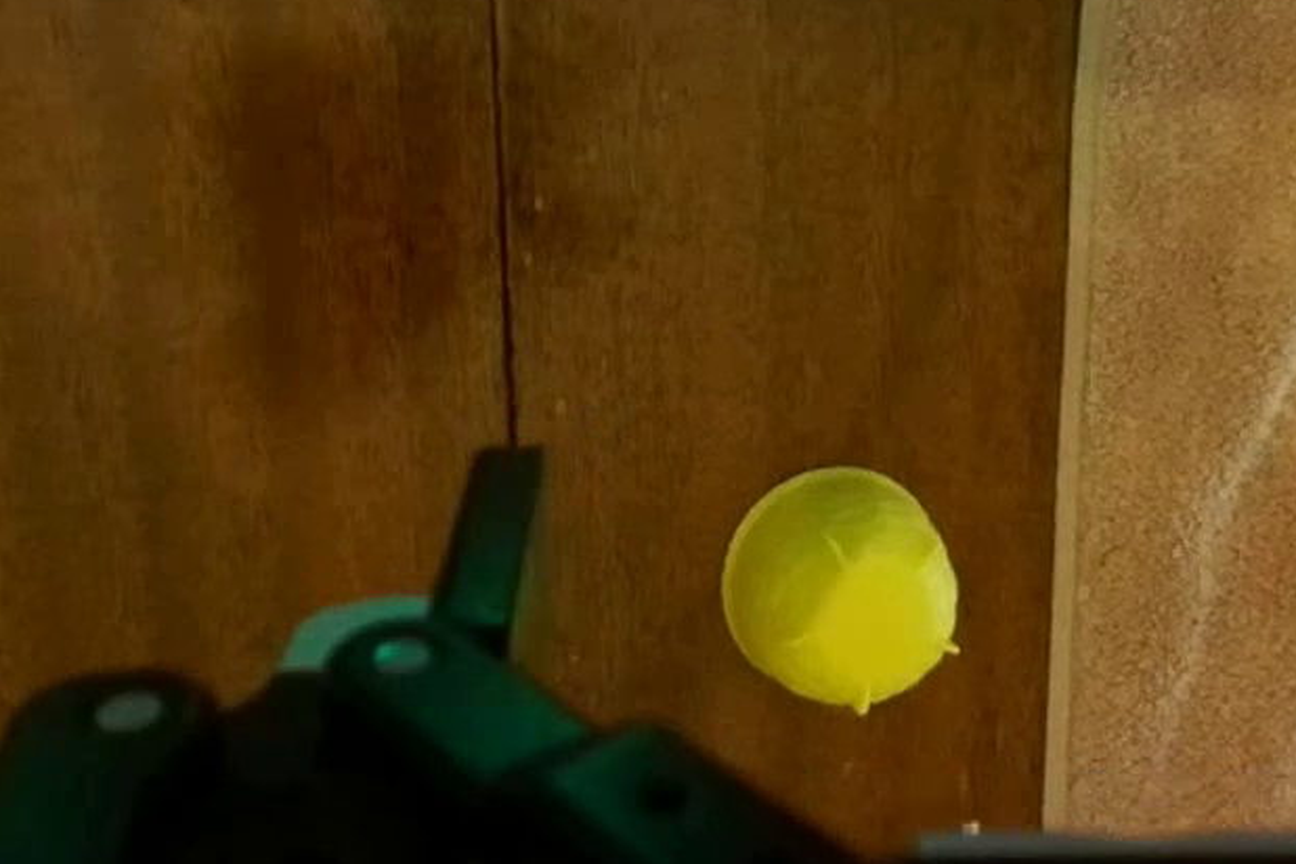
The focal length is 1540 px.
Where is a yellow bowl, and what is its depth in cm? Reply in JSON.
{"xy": [841, 588], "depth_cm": 36.1}
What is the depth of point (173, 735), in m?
0.104
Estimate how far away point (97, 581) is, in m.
0.368
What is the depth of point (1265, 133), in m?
0.397
